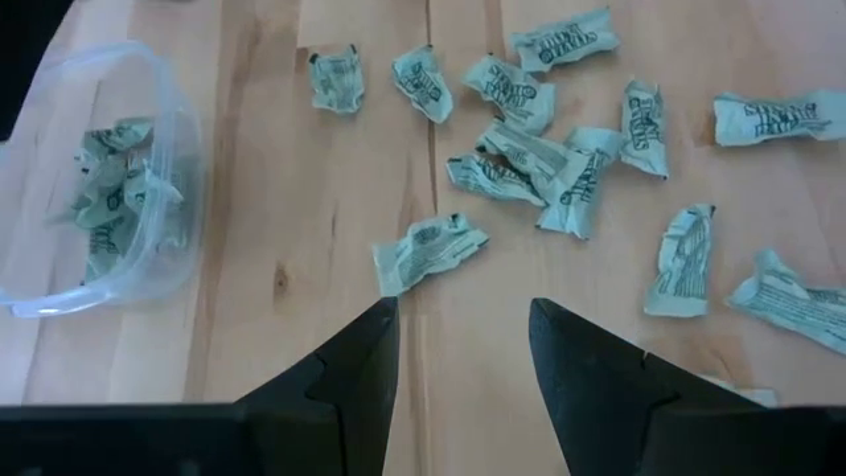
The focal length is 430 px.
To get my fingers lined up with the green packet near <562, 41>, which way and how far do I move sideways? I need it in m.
About 0.064 meters to the right.
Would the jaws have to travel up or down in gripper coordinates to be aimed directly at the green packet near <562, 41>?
It's up.
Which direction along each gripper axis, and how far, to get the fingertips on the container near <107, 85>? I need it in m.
Go 0.229 meters to the left, 0.058 meters up and 0.211 meters forward.
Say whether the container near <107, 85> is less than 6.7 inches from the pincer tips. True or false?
false
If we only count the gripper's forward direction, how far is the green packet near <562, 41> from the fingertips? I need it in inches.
The green packet near <562, 41> is 6.3 inches ahead.
